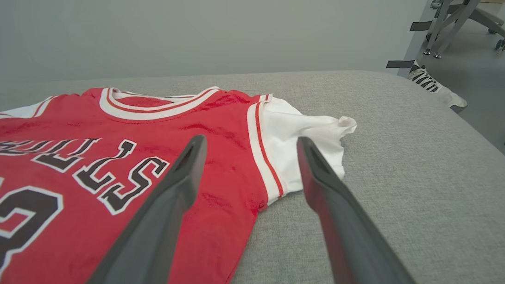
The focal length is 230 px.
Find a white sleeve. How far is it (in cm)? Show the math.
Position in the image: (282, 123)
Edge pixels: (253, 154), (355, 122)
Apparent size = sqrt((355 - 253)^2 + (154 - 122)^2) = 107 px
Actual size: about 10.6 cm
Distance from the camera = focal length * actual size / apparent size = 230 * 10.6 / 107 = 22.8 cm
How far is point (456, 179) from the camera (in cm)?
20.5
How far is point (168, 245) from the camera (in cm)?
6.6
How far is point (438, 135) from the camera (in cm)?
25.4
